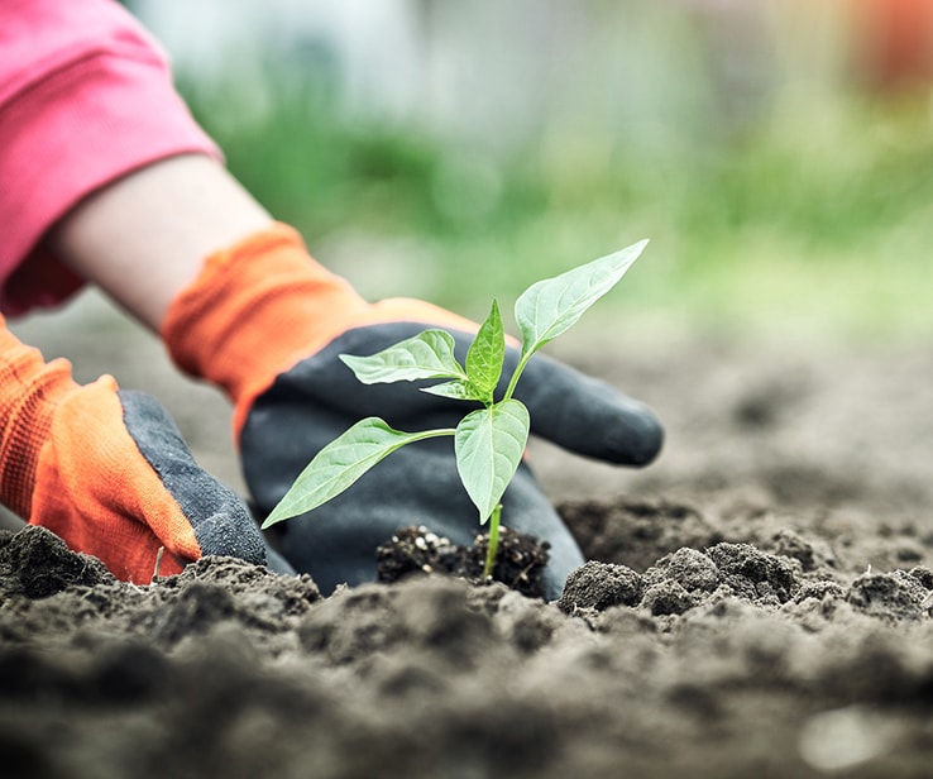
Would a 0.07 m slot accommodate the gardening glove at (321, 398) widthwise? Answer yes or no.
No
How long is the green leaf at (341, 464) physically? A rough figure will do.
~0.07 m
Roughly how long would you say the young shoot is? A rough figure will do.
~0.15 m
